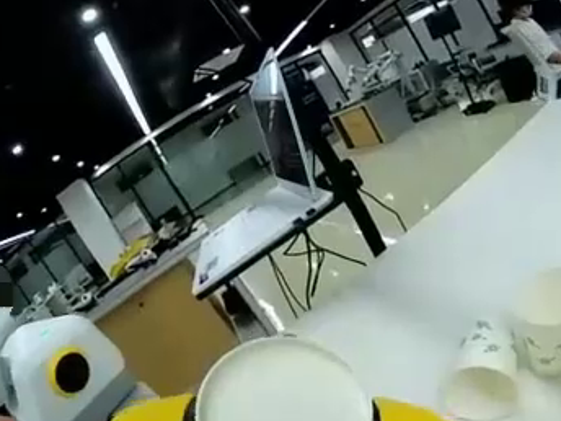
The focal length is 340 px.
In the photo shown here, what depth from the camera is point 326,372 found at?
9.4 centimetres

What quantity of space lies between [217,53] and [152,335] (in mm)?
4099

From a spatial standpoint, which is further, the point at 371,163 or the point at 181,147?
the point at 181,147

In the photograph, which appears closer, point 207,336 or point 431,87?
point 207,336

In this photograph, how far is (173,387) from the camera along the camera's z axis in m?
1.72

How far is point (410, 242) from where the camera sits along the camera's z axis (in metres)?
0.59

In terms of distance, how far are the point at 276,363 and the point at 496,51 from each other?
4.48 m

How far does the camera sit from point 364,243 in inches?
88.47

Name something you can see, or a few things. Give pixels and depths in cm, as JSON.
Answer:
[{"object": "screen", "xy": [294, 142], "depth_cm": 52.9}]

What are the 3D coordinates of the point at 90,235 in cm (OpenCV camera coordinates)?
(-286.0, 34.1, 459.8)

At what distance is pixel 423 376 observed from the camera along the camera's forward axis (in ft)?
1.03

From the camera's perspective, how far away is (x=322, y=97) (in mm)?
5025

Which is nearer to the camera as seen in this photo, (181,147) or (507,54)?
(507,54)

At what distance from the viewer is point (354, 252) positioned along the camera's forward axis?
2.22m

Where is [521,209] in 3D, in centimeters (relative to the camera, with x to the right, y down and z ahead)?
(39.7, -0.9, 46.7)

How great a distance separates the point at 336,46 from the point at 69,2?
4.18m

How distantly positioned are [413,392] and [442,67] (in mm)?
5043

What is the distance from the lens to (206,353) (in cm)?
176.8
